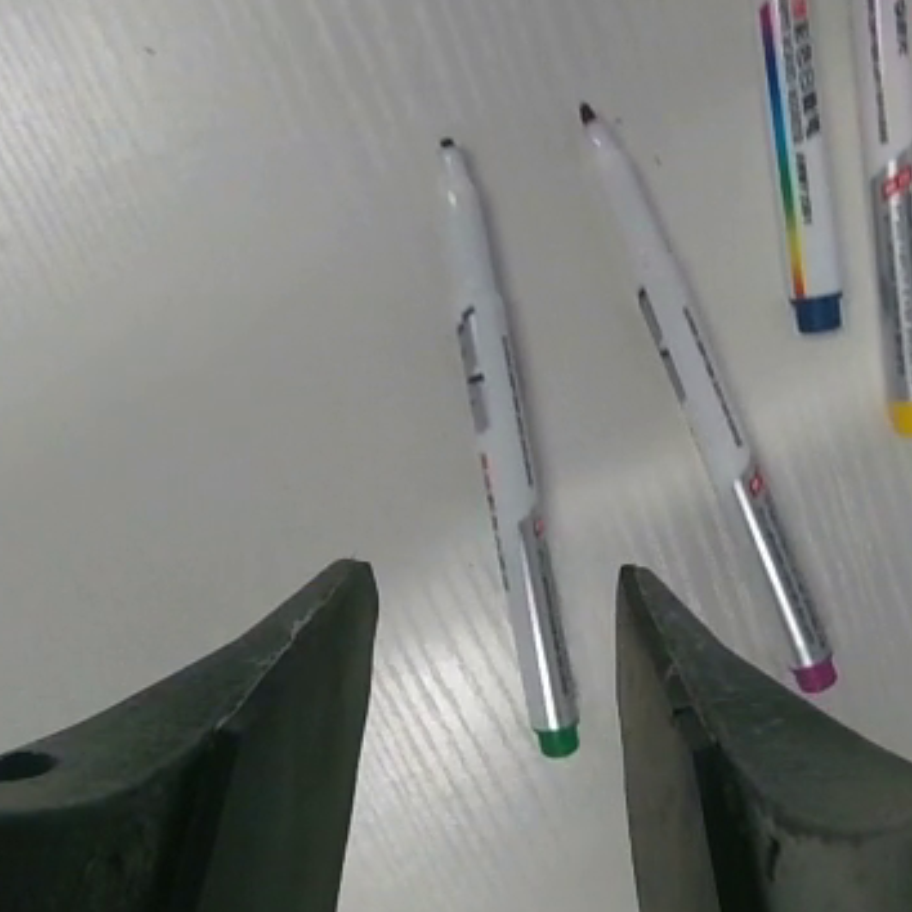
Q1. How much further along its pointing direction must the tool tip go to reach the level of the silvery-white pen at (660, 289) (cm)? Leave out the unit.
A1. 7.5

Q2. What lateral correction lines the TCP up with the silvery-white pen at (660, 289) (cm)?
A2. right 2.3

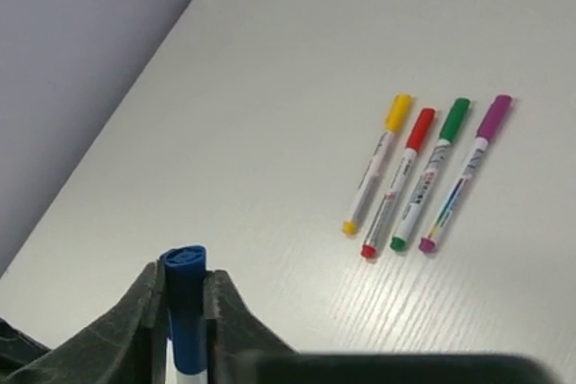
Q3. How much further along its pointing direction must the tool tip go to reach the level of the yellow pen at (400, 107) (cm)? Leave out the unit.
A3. 28.5

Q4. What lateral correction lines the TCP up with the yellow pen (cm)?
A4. right 16.7

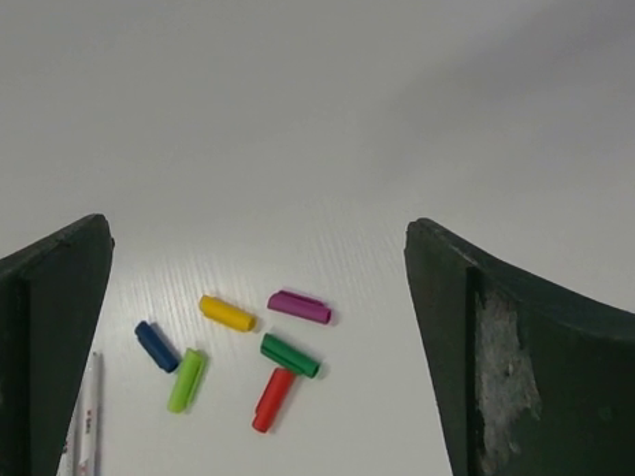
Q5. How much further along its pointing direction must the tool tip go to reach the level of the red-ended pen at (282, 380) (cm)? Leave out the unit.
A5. 2.7

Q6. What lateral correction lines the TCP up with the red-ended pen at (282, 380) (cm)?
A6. right 0.5

